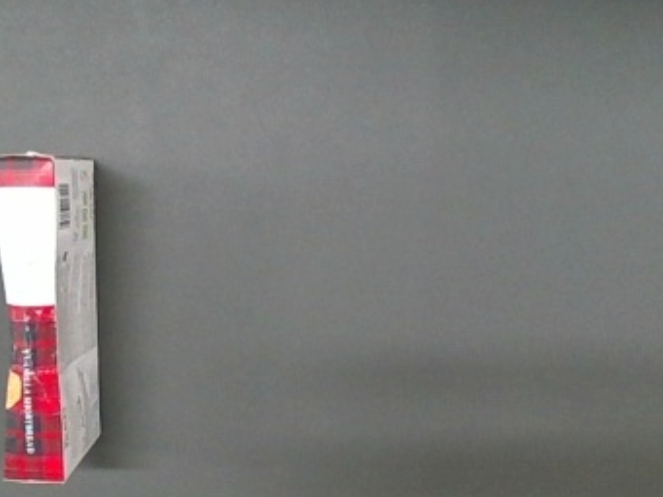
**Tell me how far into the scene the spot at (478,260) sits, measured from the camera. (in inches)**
Roughly 21.5 in from the viewpoint.

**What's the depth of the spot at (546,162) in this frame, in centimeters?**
54.0 cm or so.

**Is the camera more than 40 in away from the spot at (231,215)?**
No.

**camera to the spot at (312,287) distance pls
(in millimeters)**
About 541 mm.

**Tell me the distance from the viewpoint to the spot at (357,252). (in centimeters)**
Approximately 54.0 cm.

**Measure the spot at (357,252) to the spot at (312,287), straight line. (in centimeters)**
About 4.0 cm apart.

